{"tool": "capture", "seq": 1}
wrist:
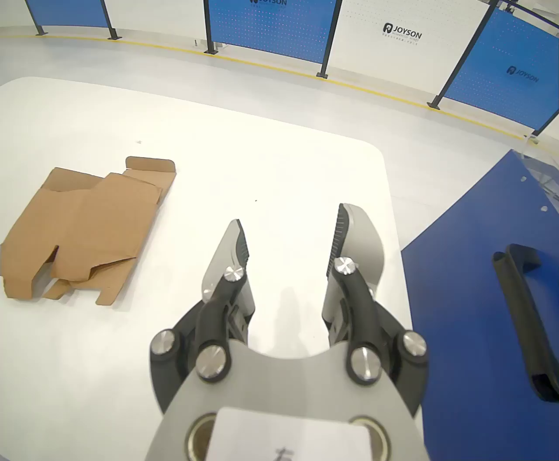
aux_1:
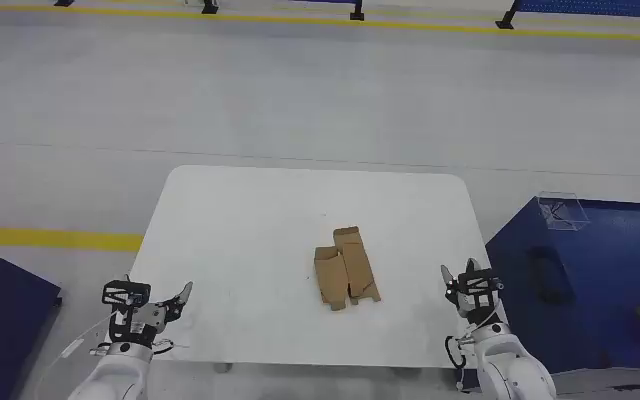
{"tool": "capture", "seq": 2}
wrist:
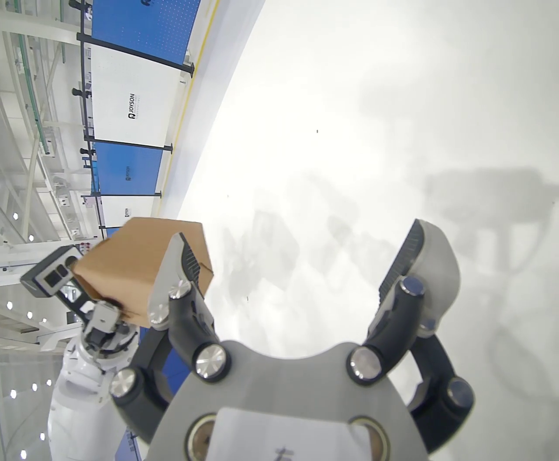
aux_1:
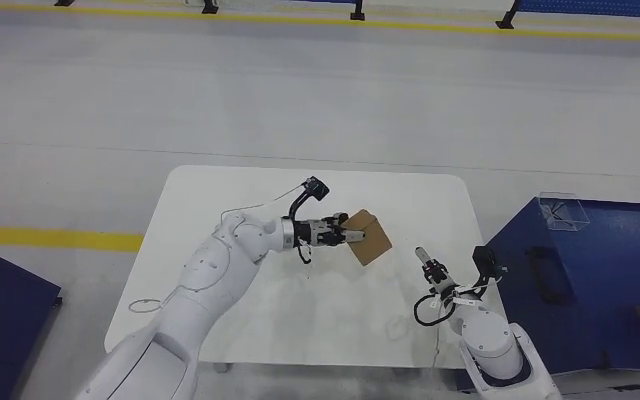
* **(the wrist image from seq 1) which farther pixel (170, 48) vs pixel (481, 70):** Pixel (170, 48).
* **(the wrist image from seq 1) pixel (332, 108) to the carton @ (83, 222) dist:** 238 centimetres.
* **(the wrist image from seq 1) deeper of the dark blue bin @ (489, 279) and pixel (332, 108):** Pixel (332, 108).
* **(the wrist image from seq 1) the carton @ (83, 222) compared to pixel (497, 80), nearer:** The carton @ (83, 222).
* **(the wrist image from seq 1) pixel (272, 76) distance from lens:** 247 centimetres.
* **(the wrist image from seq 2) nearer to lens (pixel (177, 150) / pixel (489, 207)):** Pixel (489, 207).
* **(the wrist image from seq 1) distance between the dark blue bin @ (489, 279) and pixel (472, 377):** 10 centimetres.
